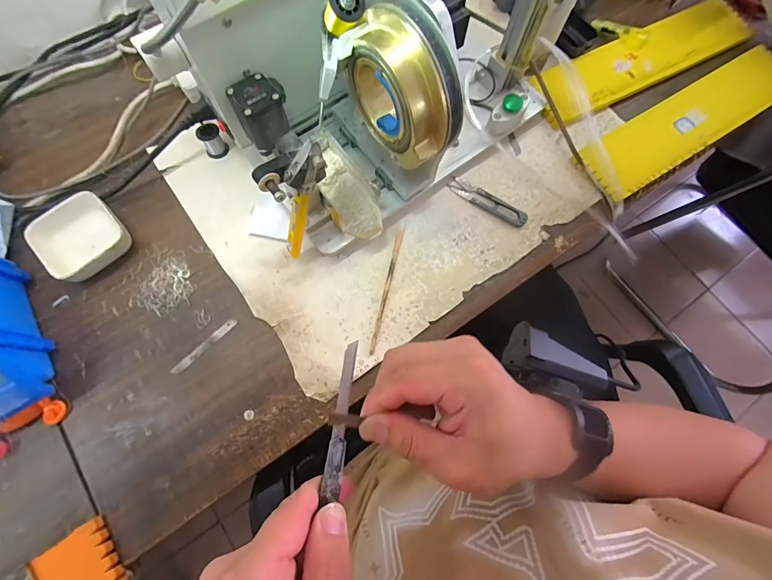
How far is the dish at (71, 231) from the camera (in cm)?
40.7
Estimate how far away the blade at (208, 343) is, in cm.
39.5
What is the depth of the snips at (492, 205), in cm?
44.7
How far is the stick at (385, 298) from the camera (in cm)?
41.7
